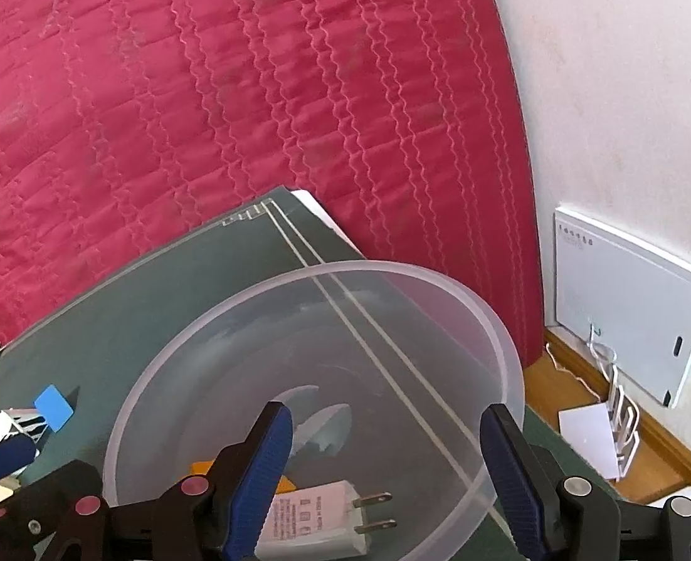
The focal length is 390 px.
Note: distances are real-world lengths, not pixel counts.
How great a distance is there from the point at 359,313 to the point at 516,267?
0.714 meters

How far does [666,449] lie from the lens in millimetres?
584

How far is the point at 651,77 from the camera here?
390 mm

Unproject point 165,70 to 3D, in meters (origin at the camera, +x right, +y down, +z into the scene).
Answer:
(-0.293, -0.338, 0.503)

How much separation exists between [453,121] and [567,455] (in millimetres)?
667

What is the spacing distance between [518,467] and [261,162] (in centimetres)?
61.8

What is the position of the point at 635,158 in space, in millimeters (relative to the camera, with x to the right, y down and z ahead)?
(489, -223, 502)

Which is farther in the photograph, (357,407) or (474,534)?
(357,407)

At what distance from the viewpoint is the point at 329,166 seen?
646 millimetres

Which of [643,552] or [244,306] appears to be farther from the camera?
[244,306]

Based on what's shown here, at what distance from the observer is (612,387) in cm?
72.5

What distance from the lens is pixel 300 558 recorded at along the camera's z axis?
0.121 meters

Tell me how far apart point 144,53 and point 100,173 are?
8.20 inches

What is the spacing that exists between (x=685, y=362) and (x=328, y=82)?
2.715 feet

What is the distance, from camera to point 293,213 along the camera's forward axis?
0.501 metres

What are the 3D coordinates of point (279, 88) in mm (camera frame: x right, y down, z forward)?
(-113, -316, 574)

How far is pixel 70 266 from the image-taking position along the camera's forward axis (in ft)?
1.844

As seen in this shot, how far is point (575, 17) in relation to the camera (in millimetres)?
463

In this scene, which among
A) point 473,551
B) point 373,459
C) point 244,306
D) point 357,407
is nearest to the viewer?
point 473,551

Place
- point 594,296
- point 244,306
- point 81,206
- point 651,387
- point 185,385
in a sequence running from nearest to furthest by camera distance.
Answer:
point 185,385 < point 244,306 < point 81,206 < point 651,387 < point 594,296

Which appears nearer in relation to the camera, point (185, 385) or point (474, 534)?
point (474, 534)

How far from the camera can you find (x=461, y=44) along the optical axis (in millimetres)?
612

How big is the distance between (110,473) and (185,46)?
0.598 metres
